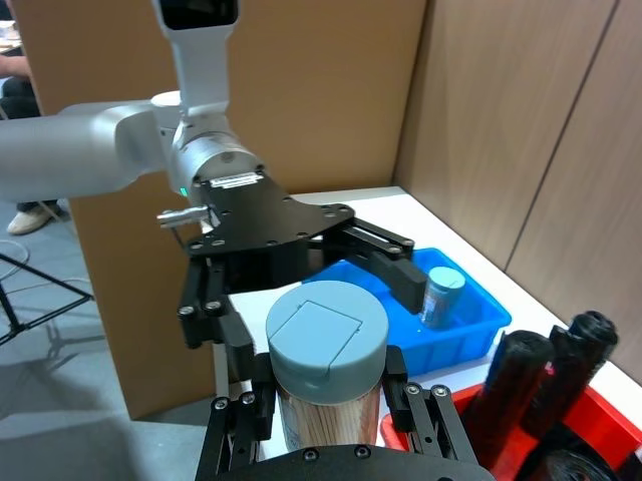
Query: distance from camera to the blue box located at <486, 317>? I need it in cm. Reply in plain English.
Result: In this image, the depth of the blue box located at <486, 317> is roughly 53.8 cm.
Query: distance from camera to the surface at <117, 367>? I need it in cm. Reply in plain English.
Result: In this image, the depth of the surface at <117, 367> is roughly 95.1 cm.
Query: distance from camera to the surface at <582, 364>? I need it in cm. Reply in plain English.
Result: In this image, the depth of the surface at <582, 364> is roughly 37.5 cm.
Query: distance from camera to the surface at <401, 127>? I need it in cm. Reply in plain English.
Result: In this image, the depth of the surface at <401, 127> is roughly 93.6 cm.
Query: distance from camera to the surface at <337, 209>? I need it in cm. Reply in plain English.
Result: In this image, the depth of the surface at <337, 209> is roughly 21.2 cm.
Query: distance from camera to the surface at <337, 429>? I need it in cm. Reply in plain English.
Result: In this image, the depth of the surface at <337, 429> is roughly 14.3 cm.
Query: For the surface at <429, 249> and the surface at <29, 451>, whose distance to the camera is larger? Reply in plain English.
Result: Measured from the camera, the farther of the surface at <429, 249> and the surface at <29, 451> is the surface at <29, 451>.
Query: What's the straight distance from the surface at <337, 429> over to the blue box located at <486, 317>? I need it in cm. Reply in plain English.
Result: The estimated distance from the blue box located at <486, 317> to the surface at <337, 429> is 45.5 cm.
